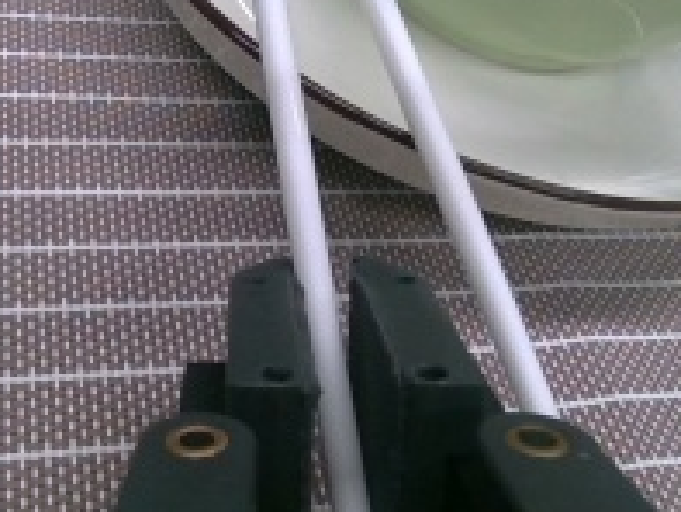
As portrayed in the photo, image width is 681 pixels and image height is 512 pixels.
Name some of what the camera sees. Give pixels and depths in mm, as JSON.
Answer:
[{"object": "plate", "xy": [620, 160], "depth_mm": 176}]

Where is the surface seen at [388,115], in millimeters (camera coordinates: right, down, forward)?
(10, -30, 163)

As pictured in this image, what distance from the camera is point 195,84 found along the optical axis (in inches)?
6.41

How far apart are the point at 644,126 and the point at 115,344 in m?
0.135

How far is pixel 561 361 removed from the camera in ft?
0.488

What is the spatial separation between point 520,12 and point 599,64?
0.095 feet

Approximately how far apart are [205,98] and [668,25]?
9.6 centimetres

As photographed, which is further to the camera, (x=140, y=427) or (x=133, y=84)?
(x=133, y=84)

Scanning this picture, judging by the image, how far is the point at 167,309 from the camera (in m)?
0.129

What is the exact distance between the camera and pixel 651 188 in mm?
168

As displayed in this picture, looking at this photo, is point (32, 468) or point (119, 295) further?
point (119, 295)

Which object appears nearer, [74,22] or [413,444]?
[413,444]

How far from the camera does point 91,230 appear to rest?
0.133 metres

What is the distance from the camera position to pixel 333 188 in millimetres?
157

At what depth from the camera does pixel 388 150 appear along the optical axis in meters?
0.117

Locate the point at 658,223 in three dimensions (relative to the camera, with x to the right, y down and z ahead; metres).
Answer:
(0.056, -0.006, 0.141)

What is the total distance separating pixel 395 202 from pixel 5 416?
8.8cm

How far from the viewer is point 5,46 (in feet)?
0.500
